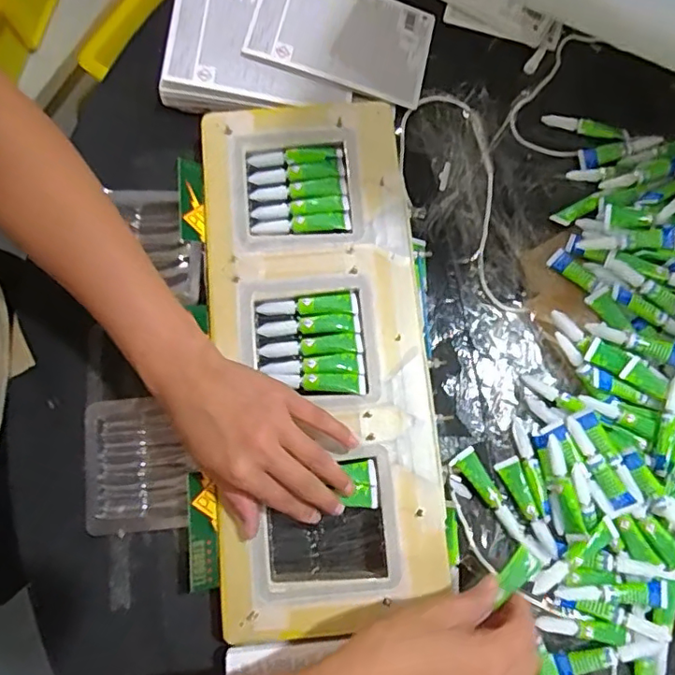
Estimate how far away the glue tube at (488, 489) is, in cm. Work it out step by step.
Edge pixels: (454, 457), (525, 535)
True span ≈ 8.6 cm
Span in pixels = √((525 - 454)² + (535 - 457)²) = 105 px
Focal length ≈ 570 px
Distance from the camera = focal length · true span / span in pixels = 570 · 8.6 / 105 = 46.7 cm
